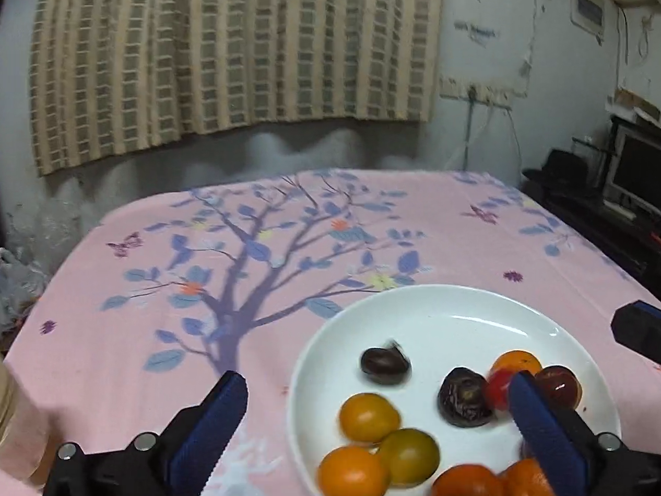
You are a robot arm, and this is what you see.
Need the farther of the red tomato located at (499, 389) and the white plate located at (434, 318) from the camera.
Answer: The white plate.
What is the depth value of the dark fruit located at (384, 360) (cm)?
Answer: 23.7 cm.
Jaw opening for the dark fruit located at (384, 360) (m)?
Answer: 0.037 m.
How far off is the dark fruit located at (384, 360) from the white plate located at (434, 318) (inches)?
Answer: 3.3 in.
